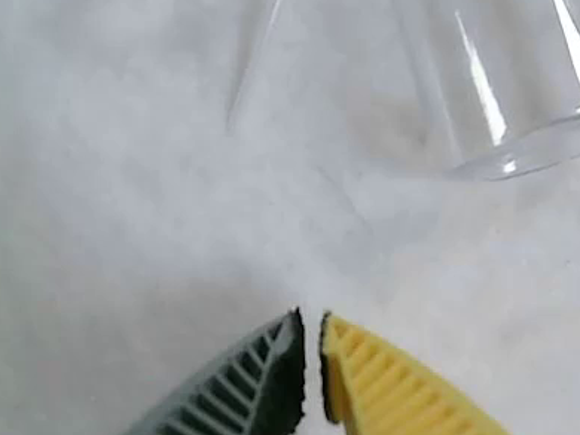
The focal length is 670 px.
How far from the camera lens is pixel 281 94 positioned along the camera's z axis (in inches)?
7.24

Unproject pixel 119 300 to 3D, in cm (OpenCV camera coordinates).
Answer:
(-4.4, 2.2, 18.1)

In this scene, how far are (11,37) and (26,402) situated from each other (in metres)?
0.100

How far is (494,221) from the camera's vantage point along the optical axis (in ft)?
0.565

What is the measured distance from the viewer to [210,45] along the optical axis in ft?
0.619

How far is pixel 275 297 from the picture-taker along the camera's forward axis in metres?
0.175

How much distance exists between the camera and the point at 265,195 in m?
0.180

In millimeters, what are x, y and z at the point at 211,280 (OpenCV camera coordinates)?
(-20, 17, 178)

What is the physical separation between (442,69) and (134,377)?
0.114 m

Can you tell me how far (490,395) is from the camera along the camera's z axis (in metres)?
0.163

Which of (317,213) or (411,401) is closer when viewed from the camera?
(411,401)

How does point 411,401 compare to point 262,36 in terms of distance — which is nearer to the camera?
point 411,401

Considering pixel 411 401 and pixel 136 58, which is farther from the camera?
pixel 136 58

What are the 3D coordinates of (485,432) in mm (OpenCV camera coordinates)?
(29, 32, 97)

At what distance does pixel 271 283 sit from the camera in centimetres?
17.6

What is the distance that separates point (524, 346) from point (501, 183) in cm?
4.2

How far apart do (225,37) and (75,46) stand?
0.139 feet

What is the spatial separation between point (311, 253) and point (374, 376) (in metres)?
0.066

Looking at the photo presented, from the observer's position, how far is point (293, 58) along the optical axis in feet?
0.607

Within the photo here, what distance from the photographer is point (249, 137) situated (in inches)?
7.22

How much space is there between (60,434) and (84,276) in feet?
0.131
